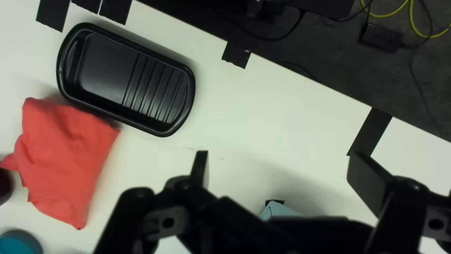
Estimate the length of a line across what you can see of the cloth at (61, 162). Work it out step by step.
Real size ≈ 16.6 cm
Edge pixels: (15, 144), (97, 177)
Apparent size = sqrt((97 - 15)^2 + (177 - 144)^2) = 88 px
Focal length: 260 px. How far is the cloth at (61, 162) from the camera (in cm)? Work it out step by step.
Depth = focal length * real size / apparent size = 260 * 16.6 / 88 = 49.0 cm
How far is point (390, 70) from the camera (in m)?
1.283
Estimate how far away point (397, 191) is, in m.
0.109
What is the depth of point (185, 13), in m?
1.203
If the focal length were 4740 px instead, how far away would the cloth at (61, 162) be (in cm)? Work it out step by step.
Depth = focal length * real size / apparent size = 4740 * 16.6 / 88 = 894.1 cm
